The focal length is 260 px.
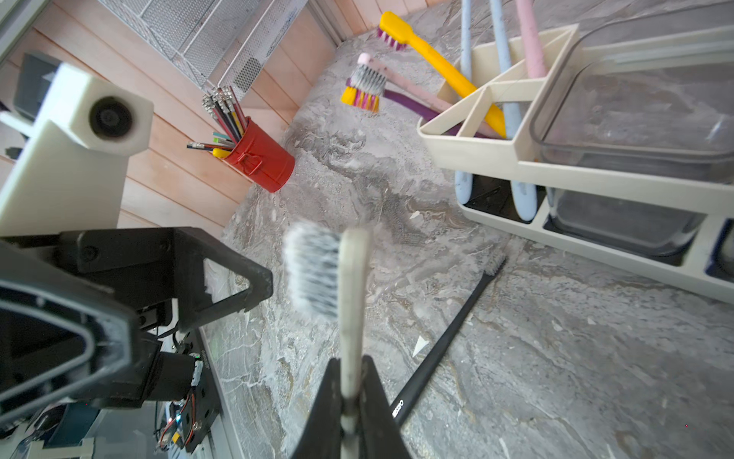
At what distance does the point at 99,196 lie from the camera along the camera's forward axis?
0.437ft

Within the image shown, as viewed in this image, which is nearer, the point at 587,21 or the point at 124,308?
the point at 124,308

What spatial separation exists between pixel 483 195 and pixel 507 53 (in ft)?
0.35

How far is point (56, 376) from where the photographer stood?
0.277 ft

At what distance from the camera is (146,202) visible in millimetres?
593

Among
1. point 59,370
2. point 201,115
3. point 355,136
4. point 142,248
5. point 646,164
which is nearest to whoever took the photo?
point 59,370

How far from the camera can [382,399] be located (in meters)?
0.07

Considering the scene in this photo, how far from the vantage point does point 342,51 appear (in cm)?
66.7

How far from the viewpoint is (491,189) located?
0.24 metres

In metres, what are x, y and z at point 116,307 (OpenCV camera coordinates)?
(-0.077, 0.025, 0.083)

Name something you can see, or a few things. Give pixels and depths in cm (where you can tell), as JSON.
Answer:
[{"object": "cream toothbrush", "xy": [351, 298]}, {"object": "toothbrush holder", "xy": [476, 155], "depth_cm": 16.8}]

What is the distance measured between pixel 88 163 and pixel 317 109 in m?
0.53

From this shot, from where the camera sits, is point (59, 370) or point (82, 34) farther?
point (82, 34)

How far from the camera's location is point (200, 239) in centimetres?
16.6

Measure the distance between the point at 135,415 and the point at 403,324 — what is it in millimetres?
605

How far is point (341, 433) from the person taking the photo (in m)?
0.07

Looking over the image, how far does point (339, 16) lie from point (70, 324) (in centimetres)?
81.2

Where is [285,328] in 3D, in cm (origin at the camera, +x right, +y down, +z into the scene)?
(-9.4, 13.3, 36.0)
